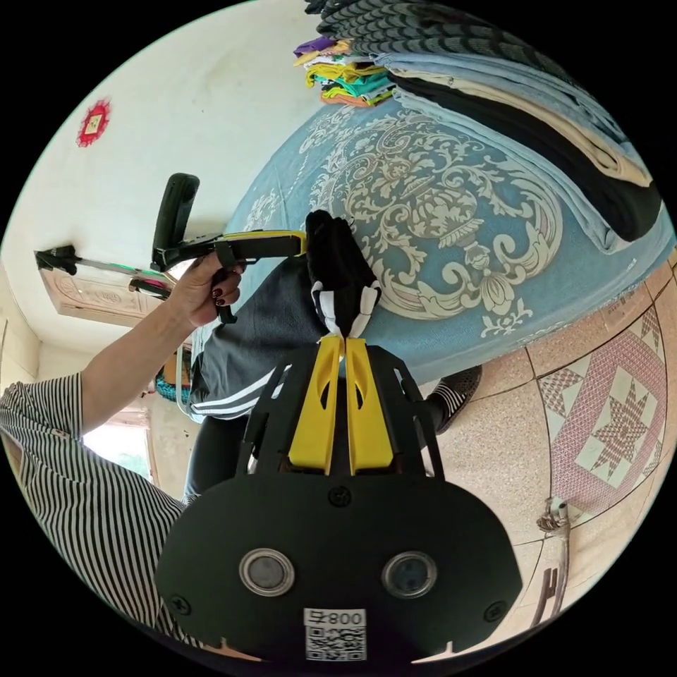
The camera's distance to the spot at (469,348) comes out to 8.2 inches.
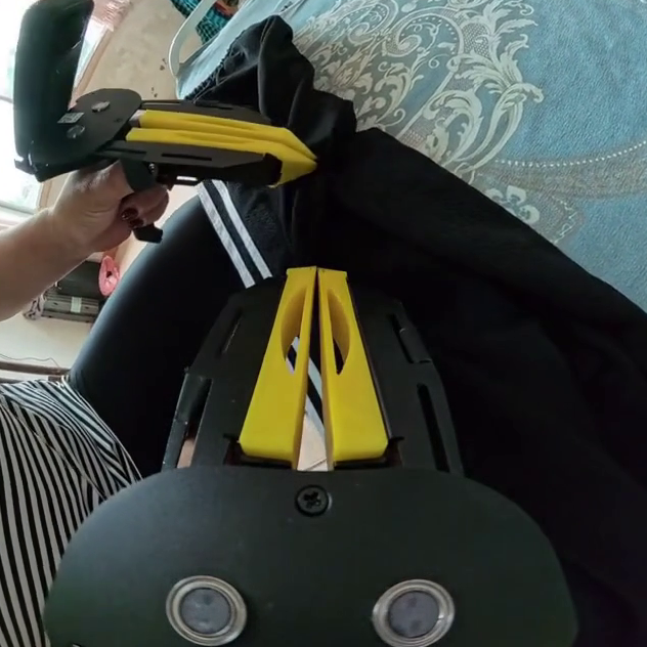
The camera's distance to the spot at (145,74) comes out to 74.3 inches.
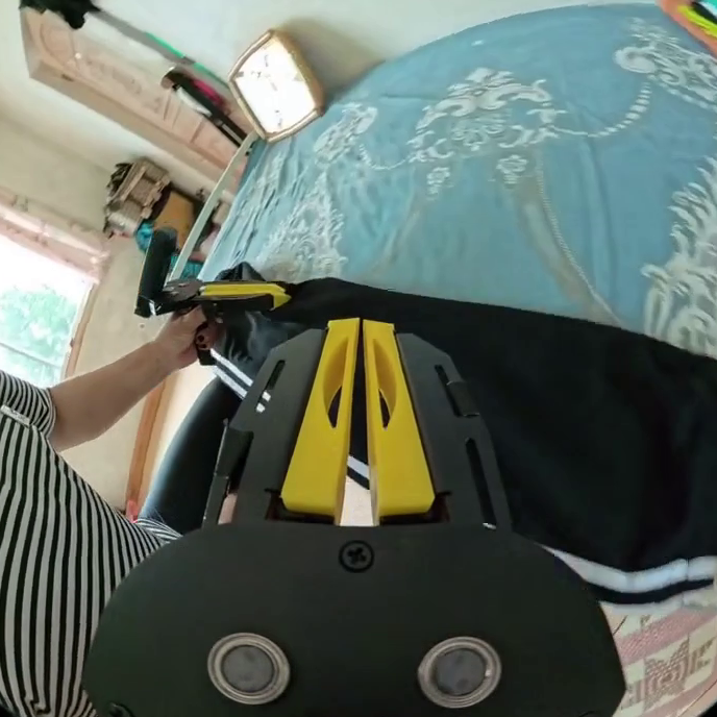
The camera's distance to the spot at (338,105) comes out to 31.4 inches.
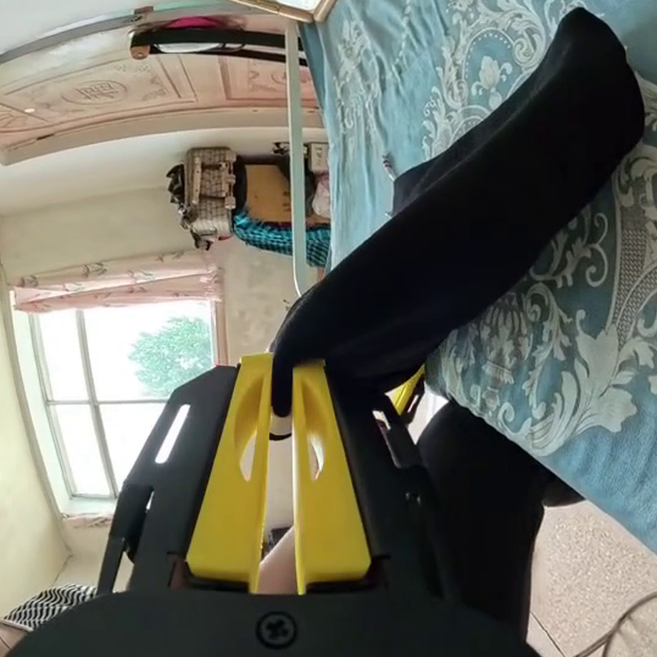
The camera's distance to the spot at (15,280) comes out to 112.3 inches.
